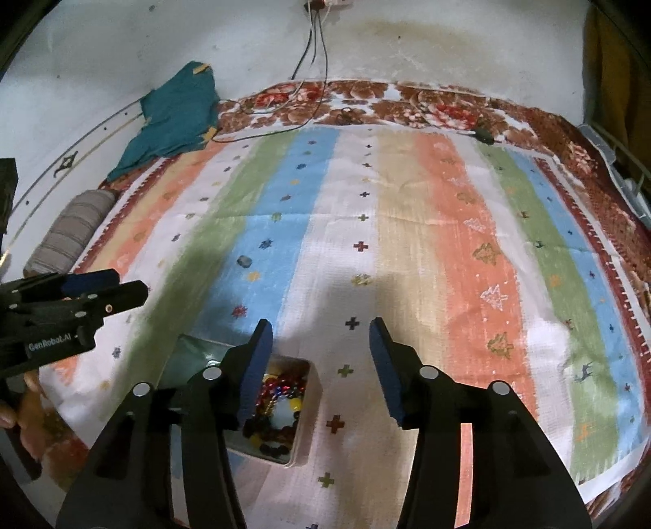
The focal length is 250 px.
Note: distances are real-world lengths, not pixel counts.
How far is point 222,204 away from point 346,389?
0.398m

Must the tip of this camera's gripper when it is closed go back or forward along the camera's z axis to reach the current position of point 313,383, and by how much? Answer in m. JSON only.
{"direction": "forward", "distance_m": 0.061}

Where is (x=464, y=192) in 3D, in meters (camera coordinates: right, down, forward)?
(0.259, -0.137, 0.402)

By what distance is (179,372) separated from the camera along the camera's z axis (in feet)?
0.659

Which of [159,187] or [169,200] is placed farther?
[159,187]

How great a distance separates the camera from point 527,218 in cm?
35.8

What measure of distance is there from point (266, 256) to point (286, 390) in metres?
0.191

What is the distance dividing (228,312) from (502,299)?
0.357m

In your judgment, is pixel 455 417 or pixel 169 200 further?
pixel 169 200

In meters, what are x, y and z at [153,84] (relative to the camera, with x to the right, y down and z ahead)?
(-0.861, -0.909, 0.773)

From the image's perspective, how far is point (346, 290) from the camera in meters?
0.302

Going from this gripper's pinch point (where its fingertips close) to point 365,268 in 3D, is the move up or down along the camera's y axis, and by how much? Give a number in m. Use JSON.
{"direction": "up", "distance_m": 0.033}

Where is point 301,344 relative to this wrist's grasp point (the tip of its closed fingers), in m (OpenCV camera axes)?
(-0.027, 0.051, 0.137)

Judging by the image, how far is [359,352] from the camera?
0.826 ft

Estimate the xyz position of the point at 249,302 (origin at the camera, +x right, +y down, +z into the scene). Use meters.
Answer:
(-0.097, 0.046, 0.308)

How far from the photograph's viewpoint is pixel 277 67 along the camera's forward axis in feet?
2.486

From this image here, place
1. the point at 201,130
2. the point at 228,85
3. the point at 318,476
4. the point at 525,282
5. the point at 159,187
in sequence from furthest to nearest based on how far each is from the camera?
1. the point at 228,85
2. the point at 201,130
3. the point at 159,187
4. the point at 525,282
5. the point at 318,476

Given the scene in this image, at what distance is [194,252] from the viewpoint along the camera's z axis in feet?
1.216

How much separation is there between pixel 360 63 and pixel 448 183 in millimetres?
669

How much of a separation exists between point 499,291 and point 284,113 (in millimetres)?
809

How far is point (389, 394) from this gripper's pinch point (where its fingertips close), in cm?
5.4

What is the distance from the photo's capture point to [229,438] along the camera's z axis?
0.196 m

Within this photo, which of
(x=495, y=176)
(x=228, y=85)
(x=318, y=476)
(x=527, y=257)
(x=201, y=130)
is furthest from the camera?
(x=228, y=85)

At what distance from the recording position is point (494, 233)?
0.335 meters

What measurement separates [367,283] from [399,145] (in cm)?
41.0

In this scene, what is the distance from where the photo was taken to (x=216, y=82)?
0.815 meters

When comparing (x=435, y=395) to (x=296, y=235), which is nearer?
(x=435, y=395)
